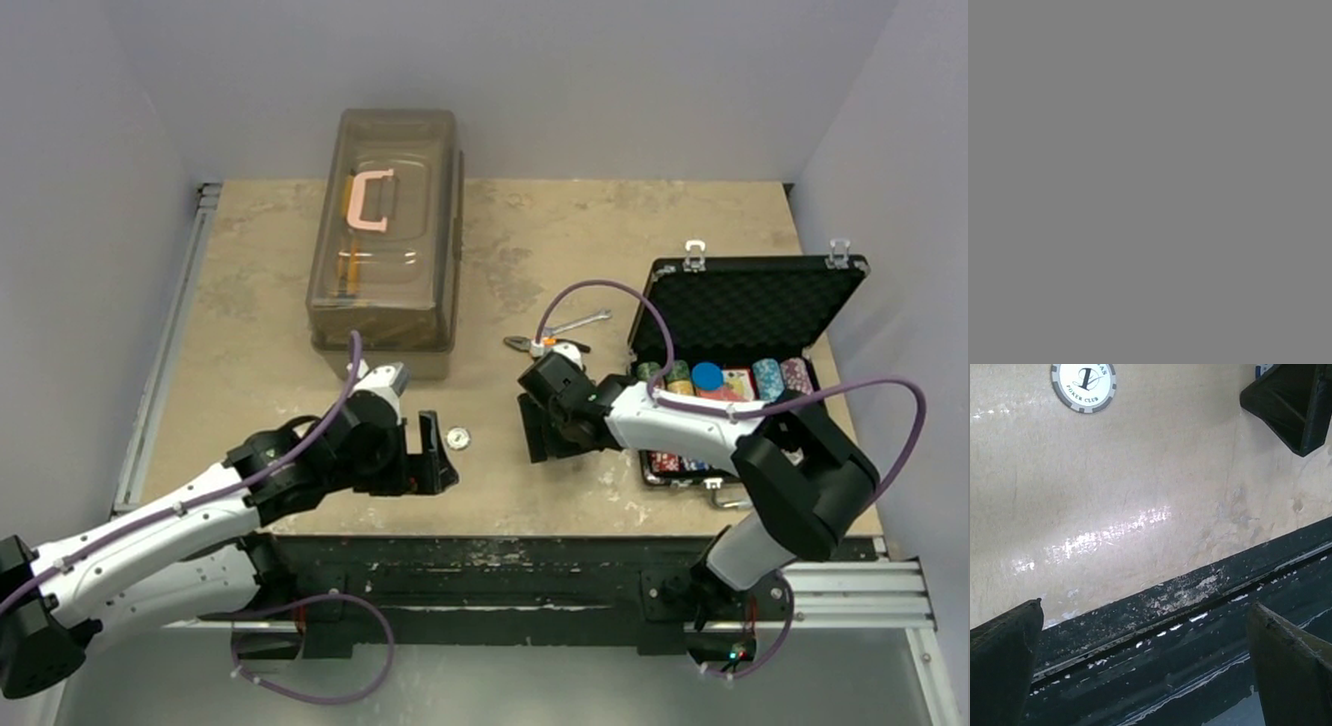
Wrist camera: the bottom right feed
**Question:** Give me the range from the camera to pixel (1281, 420). Give it in mm.
**Answer:** 246

**Question:** Give me the range from the camera to the grey chip near (1084, 380). Give it in mm.
**Answer:** 218

**Question:** Give me the range from the camera to pixel (1154, 437). Give it in mm.
**Answer:** 250

**Question:** Give me the range from the camera to pixel (1028, 705). Give it in mm.
**Answer:** 248

